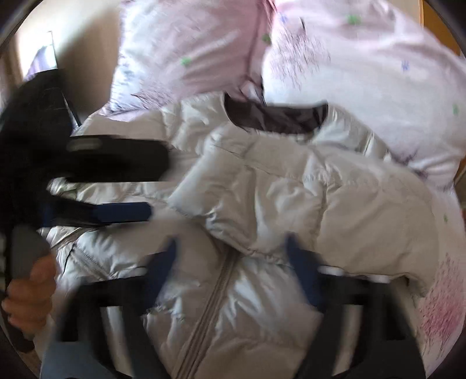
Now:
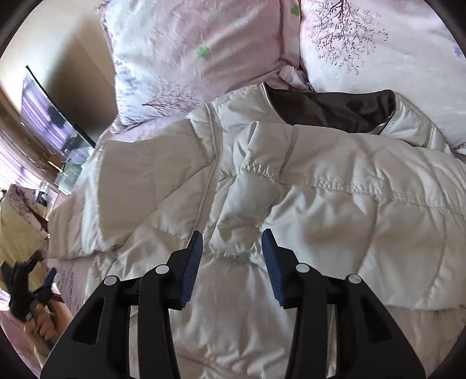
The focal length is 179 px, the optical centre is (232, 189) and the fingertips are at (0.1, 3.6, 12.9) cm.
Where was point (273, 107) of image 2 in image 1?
[225, 109]
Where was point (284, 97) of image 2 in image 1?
[234, 103]
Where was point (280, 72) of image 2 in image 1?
[241, 86]
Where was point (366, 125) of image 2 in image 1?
[300, 129]
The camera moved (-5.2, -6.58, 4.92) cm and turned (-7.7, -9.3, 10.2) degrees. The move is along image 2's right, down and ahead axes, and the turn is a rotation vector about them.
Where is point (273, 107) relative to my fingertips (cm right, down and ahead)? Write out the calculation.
In image 1: (225, 109)
Lens distortion: too large to triangulate
Depth ≈ 22.7 cm
Right of the camera ≈ 5.7 cm
Down from the camera ≈ -11.5 cm
From the fingertips = (right, down, depth) - fingertips = (5.7, -11.5, 22.7) - (0.1, 3.6, 12.9) = (5.6, -15.1, 9.8) cm
If I closed now, would that point be between the fingertips? no
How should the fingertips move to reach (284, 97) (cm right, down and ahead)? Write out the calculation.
In image 1: (234, 103)
Lens distortion: too large to triangulate
Depth ≈ 23.2 cm
Right of the camera ≈ 7.6 cm
Down from the camera ≈ -13.6 cm
From the fingertips = (right, down, depth) - fingertips = (7.6, -13.6, 23.2) - (0.1, 3.6, 12.9) = (7.5, -17.2, 10.3) cm
If I closed now, would that point be between the fingertips? no
